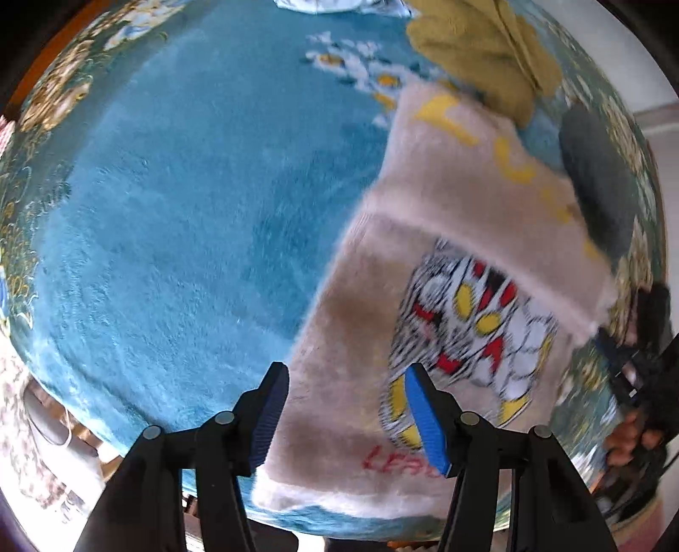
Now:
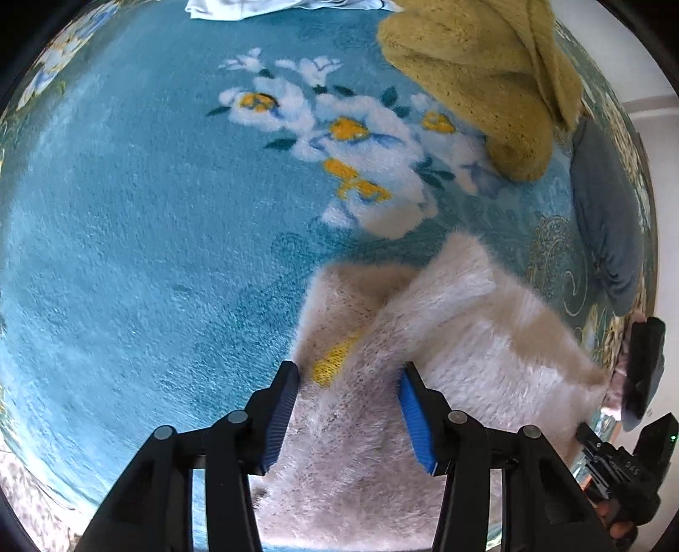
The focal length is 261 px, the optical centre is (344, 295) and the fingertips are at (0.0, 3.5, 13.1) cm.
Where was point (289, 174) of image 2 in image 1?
[352, 97]
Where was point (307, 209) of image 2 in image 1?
[363, 116]
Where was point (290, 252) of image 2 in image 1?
[351, 136]
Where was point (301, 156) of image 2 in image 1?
[359, 90]
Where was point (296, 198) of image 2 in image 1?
[357, 109]
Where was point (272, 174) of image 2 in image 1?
[341, 96]
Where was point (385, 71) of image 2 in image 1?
[411, 53]
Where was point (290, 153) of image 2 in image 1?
[352, 87]
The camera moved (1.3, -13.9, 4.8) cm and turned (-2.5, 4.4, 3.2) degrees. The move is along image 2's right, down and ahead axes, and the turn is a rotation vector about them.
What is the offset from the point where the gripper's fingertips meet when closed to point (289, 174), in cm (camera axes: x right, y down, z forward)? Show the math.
In image 1: (352, 97)
Lens distortion: too large to triangulate
Estimated depth ≈ 13.8 cm
Right of the camera ≈ -3.2 cm
Down from the camera ≈ -7.0 cm
Offset = (right, down, depth) - fingertips = (-3.2, -7.0, 13.8) - (0.0, 3.5, 13.1) = (-3.2, -10.5, 0.7) cm
Would the fingertips close on that exact spot? no
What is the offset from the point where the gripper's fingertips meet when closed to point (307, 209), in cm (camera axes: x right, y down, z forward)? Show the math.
In image 1: (363, 116)
Lens distortion: too large to triangulate
Estimated depth ≈ 14.3 cm
Right of the camera ≈ -2.1 cm
Down from the camera ≈ -4.9 cm
Offset = (right, down, depth) - fingertips = (-2.1, -4.9, 14.3) - (0.0, 3.5, 13.1) = (-2.1, -8.4, 1.2) cm
Would the fingertips close on that exact spot? no
